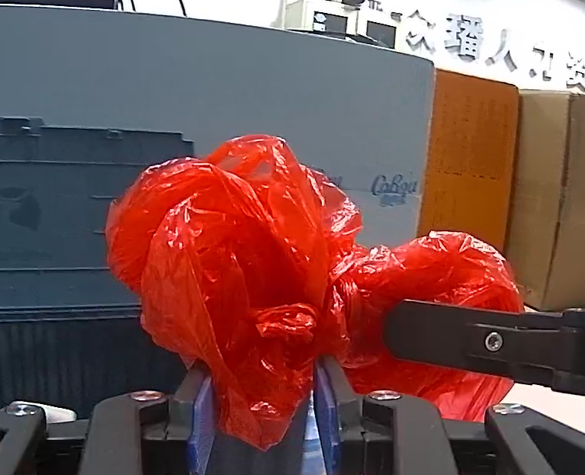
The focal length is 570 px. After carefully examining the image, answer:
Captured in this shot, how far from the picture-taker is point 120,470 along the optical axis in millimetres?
76

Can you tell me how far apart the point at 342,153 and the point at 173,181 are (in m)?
0.37

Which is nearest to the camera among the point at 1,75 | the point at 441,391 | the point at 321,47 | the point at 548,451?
the point at 548,451

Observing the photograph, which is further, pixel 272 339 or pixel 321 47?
pixel 321 47

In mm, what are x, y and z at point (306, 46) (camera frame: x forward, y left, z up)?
(472, -13, 163)

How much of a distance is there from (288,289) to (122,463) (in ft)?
0.23

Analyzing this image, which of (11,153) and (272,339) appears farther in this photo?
(11,153)

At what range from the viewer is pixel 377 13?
3771 millimetres

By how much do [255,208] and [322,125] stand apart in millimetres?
364

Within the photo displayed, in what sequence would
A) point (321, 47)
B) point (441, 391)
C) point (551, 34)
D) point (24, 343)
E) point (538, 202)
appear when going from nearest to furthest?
point (441, 391)
point (24, 343)
point (321, 47)
point (538, 202)
point (551, 34)

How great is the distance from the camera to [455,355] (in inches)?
5.67

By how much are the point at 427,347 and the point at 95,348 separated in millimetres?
178

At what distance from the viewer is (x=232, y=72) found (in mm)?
452

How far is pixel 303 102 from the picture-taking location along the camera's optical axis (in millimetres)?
481

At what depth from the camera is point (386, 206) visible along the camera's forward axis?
1.758 ft

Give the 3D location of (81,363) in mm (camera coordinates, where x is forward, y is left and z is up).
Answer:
(263, 104, -62)

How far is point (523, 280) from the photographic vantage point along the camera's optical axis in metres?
0.68

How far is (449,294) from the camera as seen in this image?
16.7cm

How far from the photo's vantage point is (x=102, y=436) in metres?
0.09

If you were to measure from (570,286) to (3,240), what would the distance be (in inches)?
25.06

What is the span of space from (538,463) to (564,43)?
5.41m

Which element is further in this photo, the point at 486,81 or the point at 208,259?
the point at 486,81

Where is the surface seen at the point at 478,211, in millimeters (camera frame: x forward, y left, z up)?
(697, -236, 33)
